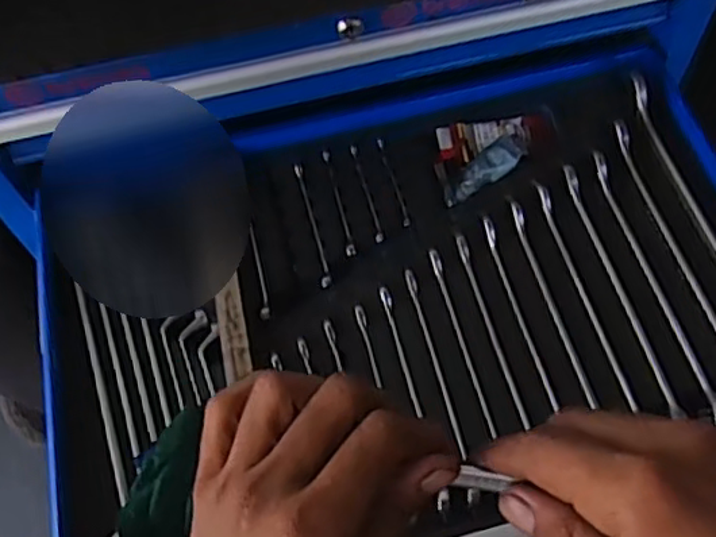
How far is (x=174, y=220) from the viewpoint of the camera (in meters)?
0.685

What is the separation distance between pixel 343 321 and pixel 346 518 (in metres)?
0.351

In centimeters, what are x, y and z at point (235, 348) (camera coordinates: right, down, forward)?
(-9.8, 6.4, 60.4)

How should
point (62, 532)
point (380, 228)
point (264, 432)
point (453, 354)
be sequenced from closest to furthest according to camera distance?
point (264, 432) < point (62, 532) < point (453, 354) < point (380, 228)

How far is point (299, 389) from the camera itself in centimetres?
30.1

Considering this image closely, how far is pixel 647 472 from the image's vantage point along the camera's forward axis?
8.98 inches

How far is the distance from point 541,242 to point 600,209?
0.064 metres

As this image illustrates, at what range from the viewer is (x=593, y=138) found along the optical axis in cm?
68.7

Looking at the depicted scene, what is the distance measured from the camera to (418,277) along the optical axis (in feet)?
2.072

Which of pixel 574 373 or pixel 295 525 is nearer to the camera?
pixel 295 525

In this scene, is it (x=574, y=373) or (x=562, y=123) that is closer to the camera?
(x=574, y=373)

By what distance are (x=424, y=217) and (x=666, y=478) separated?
17.97 inches

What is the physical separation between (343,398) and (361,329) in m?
0.323

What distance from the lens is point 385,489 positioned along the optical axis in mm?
278

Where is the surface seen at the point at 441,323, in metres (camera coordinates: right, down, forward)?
(0.068, 0.045, 0.617)

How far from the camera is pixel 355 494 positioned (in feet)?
0.888

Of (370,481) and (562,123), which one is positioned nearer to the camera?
(370,481)

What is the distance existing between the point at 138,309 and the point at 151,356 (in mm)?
46

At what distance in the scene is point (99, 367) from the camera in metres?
0.610

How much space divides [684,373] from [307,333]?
297 mm

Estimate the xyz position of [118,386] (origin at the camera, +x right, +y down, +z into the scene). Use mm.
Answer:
(-192, 94, 602)

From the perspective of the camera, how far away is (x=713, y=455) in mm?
236

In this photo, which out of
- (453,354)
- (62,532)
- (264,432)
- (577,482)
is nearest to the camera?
(577,482)
